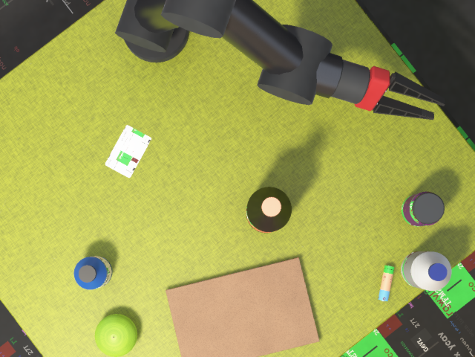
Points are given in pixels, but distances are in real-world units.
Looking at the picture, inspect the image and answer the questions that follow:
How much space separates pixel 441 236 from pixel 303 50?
48.9cm

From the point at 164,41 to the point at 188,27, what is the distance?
26.2 centimetres

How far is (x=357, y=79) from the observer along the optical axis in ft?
5.354

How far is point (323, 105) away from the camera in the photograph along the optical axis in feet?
6.140

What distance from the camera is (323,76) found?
161.7 centimetres

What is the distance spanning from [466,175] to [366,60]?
285mm

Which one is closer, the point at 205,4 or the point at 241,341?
the point at 205,4

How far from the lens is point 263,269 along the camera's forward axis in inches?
72.09

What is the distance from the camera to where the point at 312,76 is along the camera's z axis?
1609 mm

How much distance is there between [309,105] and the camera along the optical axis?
187.1cm

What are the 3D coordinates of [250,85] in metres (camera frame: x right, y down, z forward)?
(0.025, -0.176, 1.874)

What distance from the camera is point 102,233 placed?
6.090ft

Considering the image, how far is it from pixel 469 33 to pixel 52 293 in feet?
3.207

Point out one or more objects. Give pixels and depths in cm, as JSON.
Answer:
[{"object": "bottle", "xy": [93, 272], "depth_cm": 173.1}, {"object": "jar", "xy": [422, 209], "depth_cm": 173.9}]

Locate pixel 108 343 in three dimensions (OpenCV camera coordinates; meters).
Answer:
(-0.230, 0.294, 1.774)

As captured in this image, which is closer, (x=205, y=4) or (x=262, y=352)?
(x=205, y=4)

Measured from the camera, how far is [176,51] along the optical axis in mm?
1846
